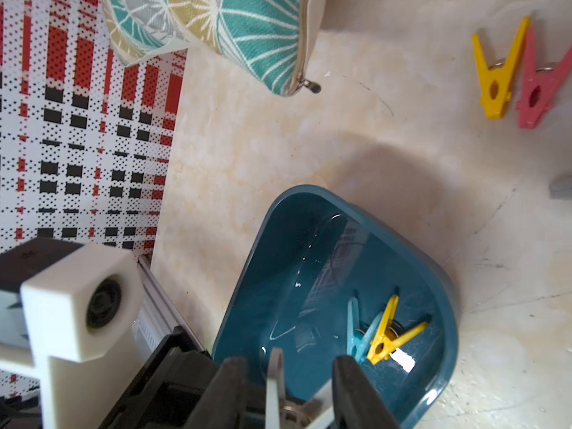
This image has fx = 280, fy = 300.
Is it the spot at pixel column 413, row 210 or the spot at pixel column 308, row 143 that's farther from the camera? The spot at pixel column 308, row 143.
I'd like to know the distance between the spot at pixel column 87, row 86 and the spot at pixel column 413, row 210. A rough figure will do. 51 cm.
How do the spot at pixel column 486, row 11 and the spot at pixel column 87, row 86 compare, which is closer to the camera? The spot at pixel column 486, row 11.
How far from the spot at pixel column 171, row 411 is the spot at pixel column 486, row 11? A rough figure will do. 30 cm.
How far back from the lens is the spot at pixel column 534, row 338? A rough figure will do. 17 cm.
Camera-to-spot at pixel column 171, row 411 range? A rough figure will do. 13 cm.
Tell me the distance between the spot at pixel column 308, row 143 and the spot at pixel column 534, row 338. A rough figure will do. 23 cm.
